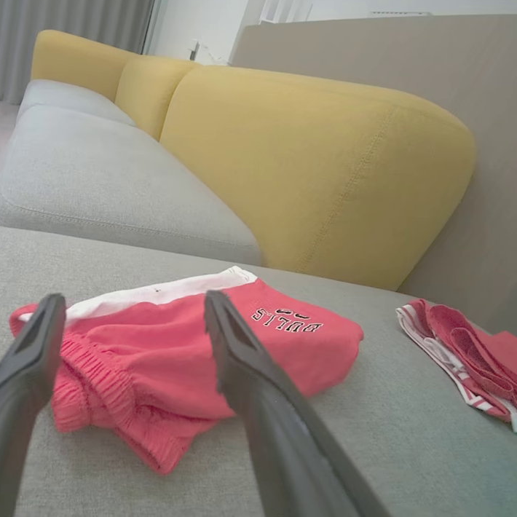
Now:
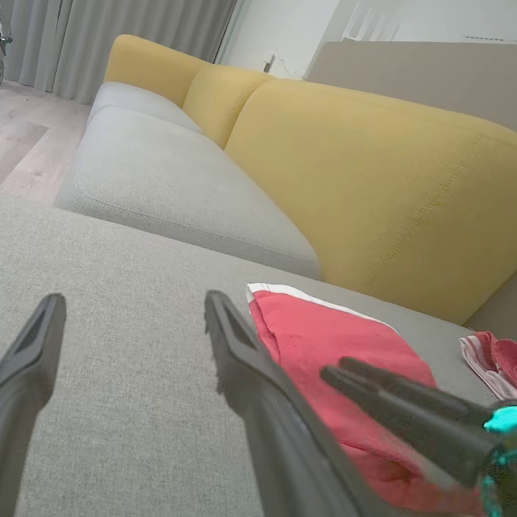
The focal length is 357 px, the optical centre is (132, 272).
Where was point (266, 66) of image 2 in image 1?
[192, 54]
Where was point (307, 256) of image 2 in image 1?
[247, 241]
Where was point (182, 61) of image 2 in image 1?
[108, 54]
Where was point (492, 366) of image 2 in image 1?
[429, 333]
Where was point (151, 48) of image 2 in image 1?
[76, 42]
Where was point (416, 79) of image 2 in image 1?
[331, 57]
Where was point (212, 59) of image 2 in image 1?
[140, 50]
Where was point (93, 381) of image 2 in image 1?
hidden
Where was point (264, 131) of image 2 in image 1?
[195, 119]
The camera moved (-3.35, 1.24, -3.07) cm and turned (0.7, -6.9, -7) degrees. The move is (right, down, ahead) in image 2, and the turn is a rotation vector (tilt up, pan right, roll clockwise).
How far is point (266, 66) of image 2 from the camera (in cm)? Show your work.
Same point in image 1: (192, 54)
Lens distortion: small
Corrected for the turn = (192, 54) rotated by (-0.7, 6.9, 7) degrees = (264, 65)
Disparity in x = 264 - 266 = -2 px, too small to triangulate
Depth by eye: about 215.1 cm
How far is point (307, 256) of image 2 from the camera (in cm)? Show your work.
Same point in image 1: (247, 241)
Lens distortion: small
Corrected for the turn = (247, 241) rotated by (-0.7, 6.9, 7) degrees = (299, 262)
Disparity in x = 299 - 307 = -8 px, too small to triangulate
Depth by eye: about 73.4 cm
